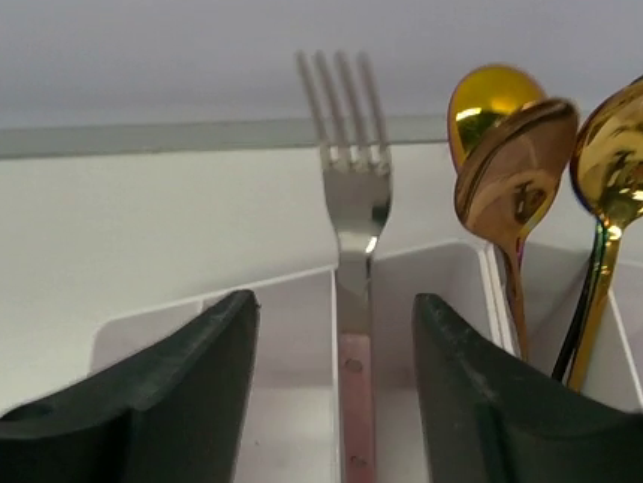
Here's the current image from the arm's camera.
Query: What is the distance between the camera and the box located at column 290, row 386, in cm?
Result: 29.4 centimetres.
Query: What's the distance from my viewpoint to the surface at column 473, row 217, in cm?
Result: 16.7 centimetres.
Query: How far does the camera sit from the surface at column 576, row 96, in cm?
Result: 39.7 centimetres.
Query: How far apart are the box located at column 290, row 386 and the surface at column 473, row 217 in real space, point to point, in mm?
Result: 161 millimetres.
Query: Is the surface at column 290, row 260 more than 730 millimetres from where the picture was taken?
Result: No.
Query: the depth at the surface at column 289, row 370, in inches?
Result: 11.0 inches.
